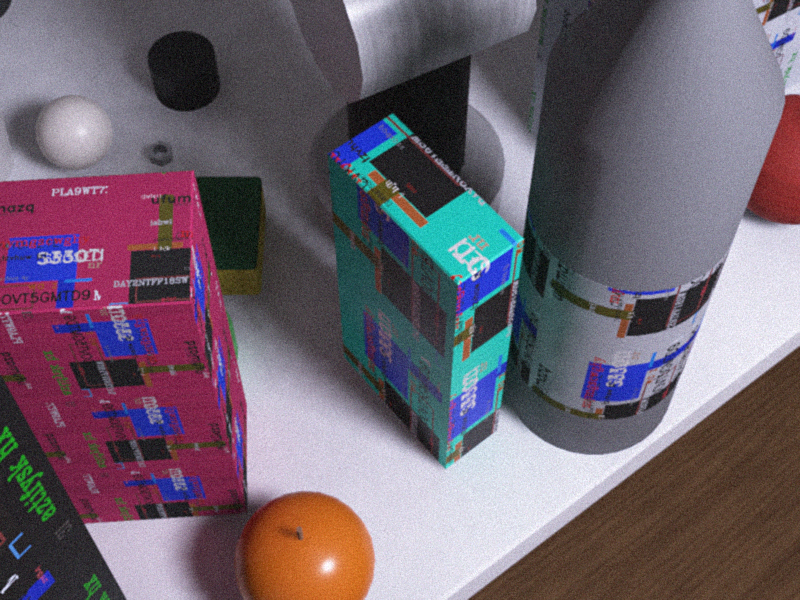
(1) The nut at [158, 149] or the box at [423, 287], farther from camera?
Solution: the nut
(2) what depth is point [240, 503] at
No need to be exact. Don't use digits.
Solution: sixty-two centimetres
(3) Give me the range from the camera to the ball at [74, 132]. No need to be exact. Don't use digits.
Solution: seventy-one centimetres
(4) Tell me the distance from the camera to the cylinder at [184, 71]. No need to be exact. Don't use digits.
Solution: seventy-five centimetres
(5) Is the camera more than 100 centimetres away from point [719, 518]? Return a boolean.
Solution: true
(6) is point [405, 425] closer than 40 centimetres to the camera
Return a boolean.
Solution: false
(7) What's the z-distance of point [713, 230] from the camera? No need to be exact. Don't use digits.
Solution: forty-nine centimetres
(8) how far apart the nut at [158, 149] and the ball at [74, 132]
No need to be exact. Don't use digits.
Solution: five centimetres
